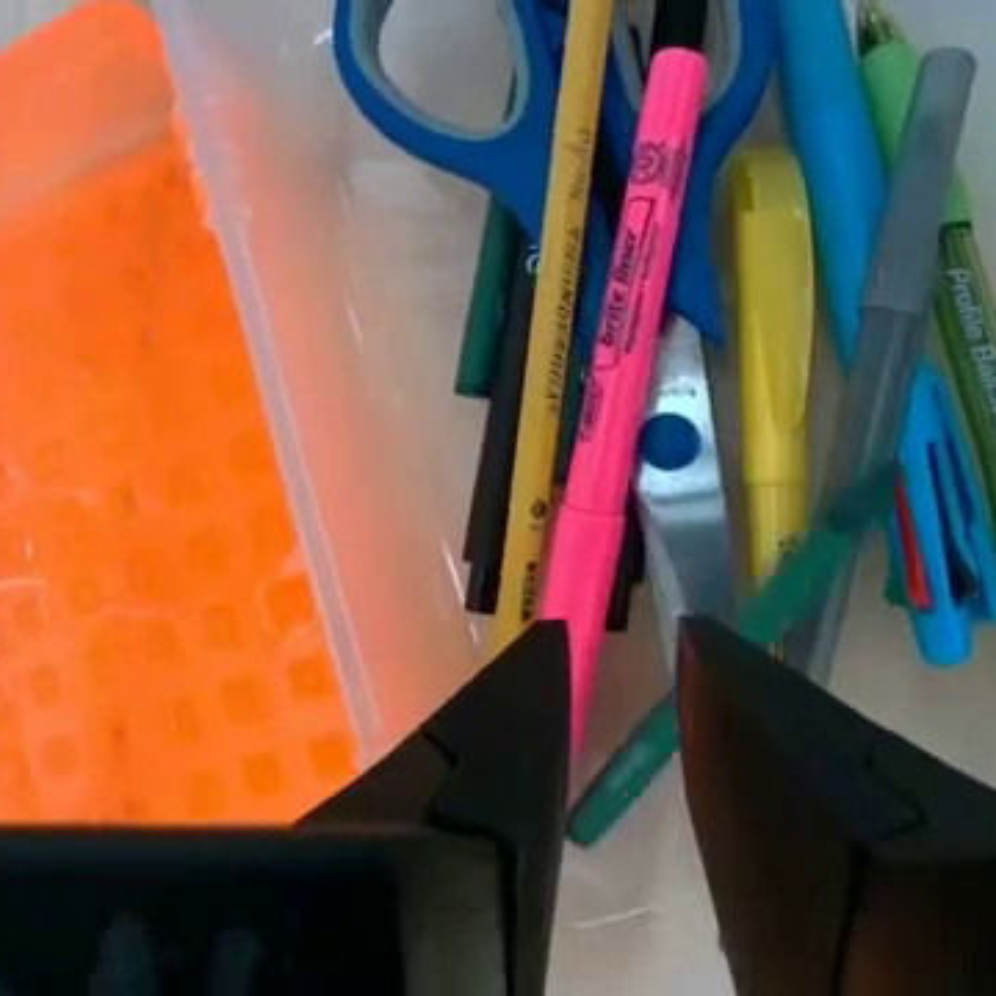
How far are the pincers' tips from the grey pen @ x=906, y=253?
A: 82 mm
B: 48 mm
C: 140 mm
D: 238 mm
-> A
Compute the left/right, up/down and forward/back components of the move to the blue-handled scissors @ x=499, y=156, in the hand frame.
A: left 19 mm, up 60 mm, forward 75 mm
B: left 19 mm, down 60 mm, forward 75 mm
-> A
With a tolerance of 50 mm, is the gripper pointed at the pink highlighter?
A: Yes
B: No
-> A
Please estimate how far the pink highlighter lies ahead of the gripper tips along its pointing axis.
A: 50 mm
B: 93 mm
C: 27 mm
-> A
